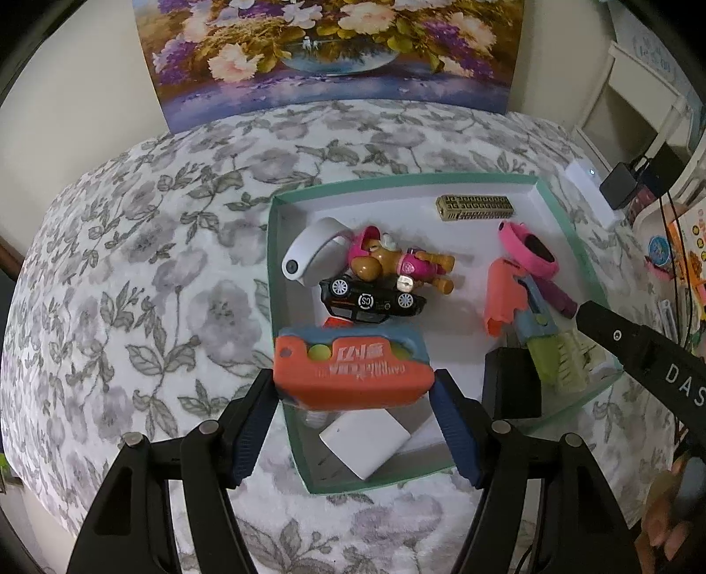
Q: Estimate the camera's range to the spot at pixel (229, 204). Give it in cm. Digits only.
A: 25.1
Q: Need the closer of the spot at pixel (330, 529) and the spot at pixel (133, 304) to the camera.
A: spot at pixel (330, 529)
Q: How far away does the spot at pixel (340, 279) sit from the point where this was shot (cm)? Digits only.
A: 17.2
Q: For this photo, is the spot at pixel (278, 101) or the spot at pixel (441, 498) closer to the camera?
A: spot at pixel (441, 498)
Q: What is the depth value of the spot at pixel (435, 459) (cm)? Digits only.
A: 16.2
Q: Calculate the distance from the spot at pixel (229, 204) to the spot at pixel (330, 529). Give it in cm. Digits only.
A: 31.0
